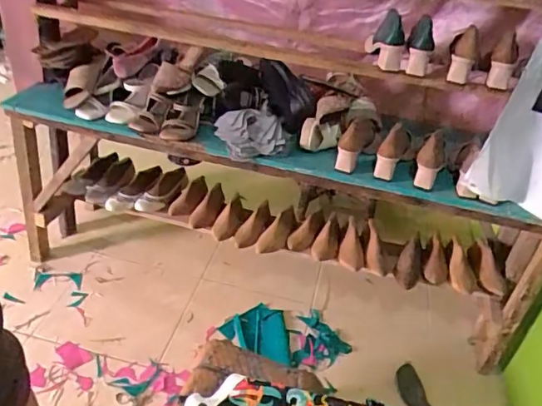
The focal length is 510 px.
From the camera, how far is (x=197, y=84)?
4.655 ft

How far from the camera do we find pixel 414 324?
5.293ft

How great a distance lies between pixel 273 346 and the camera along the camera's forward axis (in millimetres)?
1612

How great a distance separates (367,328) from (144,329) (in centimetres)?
71.0

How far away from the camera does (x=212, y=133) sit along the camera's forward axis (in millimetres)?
1342

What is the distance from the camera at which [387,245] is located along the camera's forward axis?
165.8 centimetres

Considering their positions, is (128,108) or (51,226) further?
(51,226)

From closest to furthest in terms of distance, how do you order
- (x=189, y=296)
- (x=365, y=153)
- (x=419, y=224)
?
(x=365, y=153) < (x=189, y=296) < (x=419, y=224)

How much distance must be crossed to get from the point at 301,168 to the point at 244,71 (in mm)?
390

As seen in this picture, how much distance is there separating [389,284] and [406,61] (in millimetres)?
707

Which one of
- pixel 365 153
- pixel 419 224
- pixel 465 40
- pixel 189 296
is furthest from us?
pixel 419 224

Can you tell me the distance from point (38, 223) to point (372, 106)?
1.121 meters

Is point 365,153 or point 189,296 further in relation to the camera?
point 189,296

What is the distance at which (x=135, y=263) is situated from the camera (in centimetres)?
177.4

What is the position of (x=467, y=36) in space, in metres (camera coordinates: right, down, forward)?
(0.465, -0.394, 1.201)

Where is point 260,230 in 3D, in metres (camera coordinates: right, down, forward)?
(-0.034, 0.089, 1.665)

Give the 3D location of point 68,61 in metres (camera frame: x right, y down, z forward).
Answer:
(-0.566, -0.394, 1.419)

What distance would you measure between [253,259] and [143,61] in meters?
0.770

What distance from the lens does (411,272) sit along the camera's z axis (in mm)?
1576

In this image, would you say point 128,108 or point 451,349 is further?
point 451,349

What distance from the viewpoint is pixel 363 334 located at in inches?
64.81

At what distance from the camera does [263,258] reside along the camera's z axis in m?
1.792

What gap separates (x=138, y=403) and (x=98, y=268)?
1.754 ft
